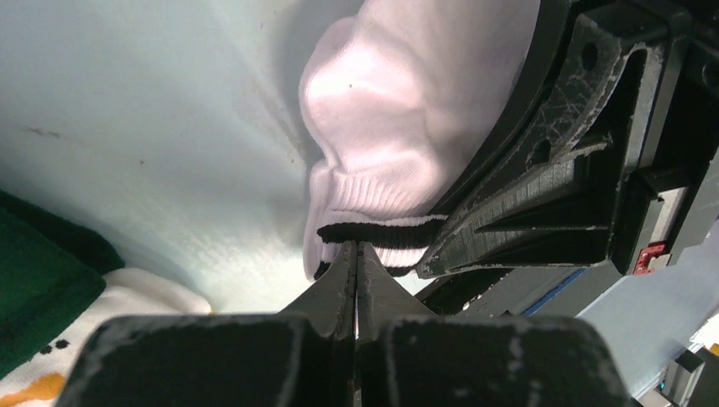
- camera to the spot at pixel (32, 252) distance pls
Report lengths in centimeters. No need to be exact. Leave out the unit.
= 10
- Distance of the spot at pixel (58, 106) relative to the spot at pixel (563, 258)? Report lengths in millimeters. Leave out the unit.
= 190
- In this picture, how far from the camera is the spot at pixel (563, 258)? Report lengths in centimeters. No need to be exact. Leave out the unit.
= 16
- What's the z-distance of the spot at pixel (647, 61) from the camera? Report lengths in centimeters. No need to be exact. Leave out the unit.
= 9
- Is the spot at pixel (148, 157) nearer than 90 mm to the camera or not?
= nope
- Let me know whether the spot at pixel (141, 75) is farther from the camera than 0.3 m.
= nope
